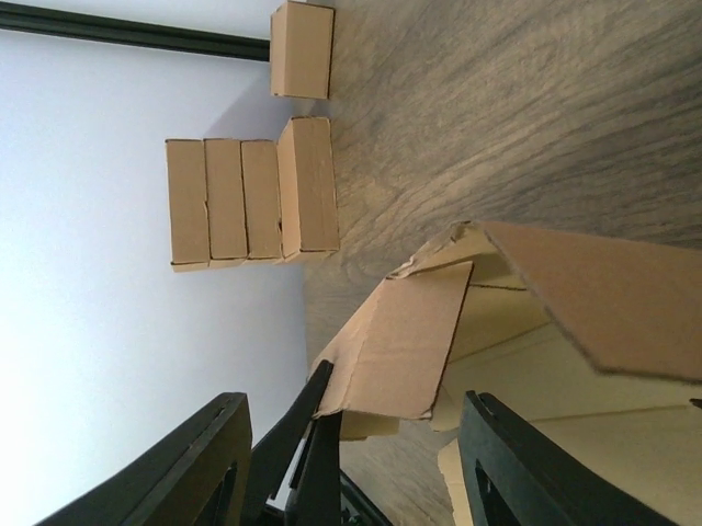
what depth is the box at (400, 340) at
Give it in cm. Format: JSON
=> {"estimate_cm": 12.3}
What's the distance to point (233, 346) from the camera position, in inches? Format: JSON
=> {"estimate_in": 30.0}
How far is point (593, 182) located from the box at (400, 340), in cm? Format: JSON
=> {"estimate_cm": 15.2}
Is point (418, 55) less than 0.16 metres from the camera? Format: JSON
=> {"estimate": false}
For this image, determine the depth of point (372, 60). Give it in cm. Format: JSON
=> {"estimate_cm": 44.7}
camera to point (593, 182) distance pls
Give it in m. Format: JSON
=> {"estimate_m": 0.211}
